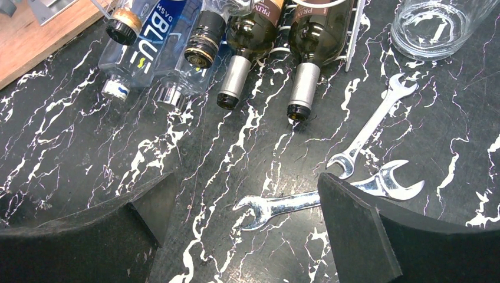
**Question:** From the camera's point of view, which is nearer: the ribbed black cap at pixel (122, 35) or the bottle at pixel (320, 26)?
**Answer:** the ribbed black cap

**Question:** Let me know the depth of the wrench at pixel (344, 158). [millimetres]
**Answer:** 323 mm.

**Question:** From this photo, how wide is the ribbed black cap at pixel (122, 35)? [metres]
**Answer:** 0.020 m or so.

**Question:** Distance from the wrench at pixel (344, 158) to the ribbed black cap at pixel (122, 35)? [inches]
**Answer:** About 11.4 in, straight-line.

